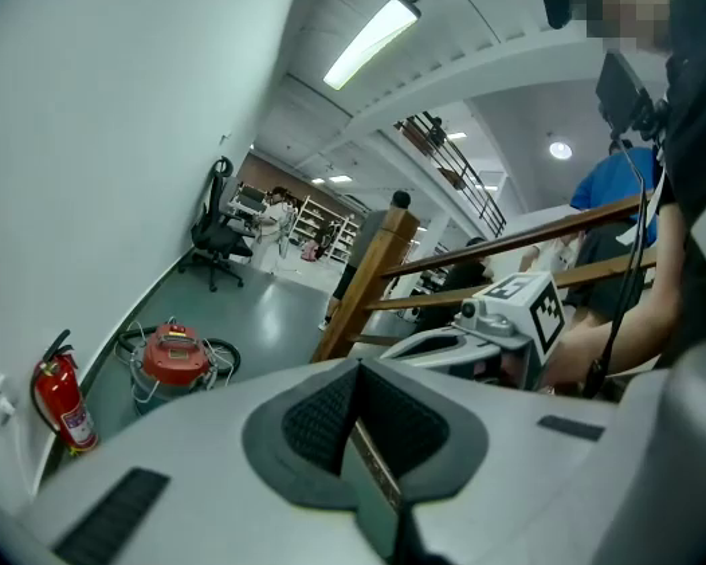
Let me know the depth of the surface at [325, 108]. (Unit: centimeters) 220.8 centimeters
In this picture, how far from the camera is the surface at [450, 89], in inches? 42.1 inches
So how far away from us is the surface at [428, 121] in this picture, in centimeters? 300.5 centimeters
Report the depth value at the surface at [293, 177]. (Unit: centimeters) 559.9 centimeters
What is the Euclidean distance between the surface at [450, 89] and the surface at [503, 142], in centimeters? 390.4 centimeters
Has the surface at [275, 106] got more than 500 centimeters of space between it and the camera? Nope
